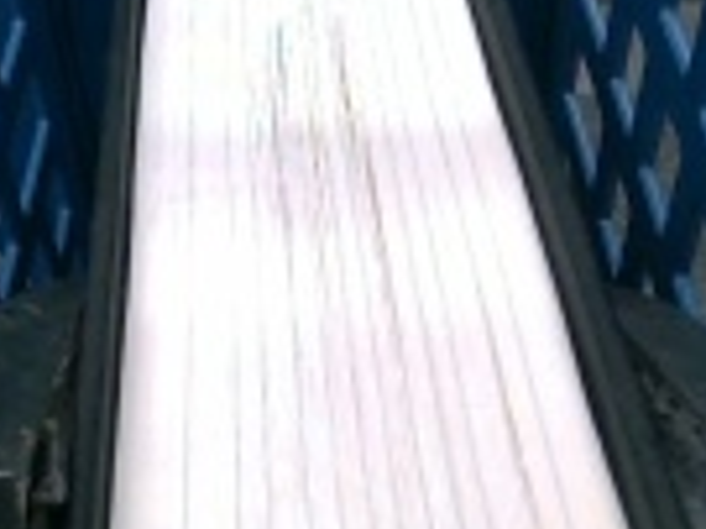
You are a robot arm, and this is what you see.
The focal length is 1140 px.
<question>What's the z-distance of the black-covered book @ x=379, y=453 from the camera? A rough figure will do.</question>
<answer>I'd estimate 3 in.</answer>
<question>What's the z-distance of the spot at pixel x=515, y=301 from the camera? A rough figure will do.</question>
<answer>I'd estimate 4 in.</answer>
<question>What's the z-distance of the spot at pixel x=248, y=154 from the camera? A rough figure will do.</question>
<answer>I'd estimate 4 in.</answer>
<question>What's the z-distance of the spot at pixel x=201, y=364 from the camera? A rough figure will do.</question>
<answer>I'd estimate 3 in.</answer>
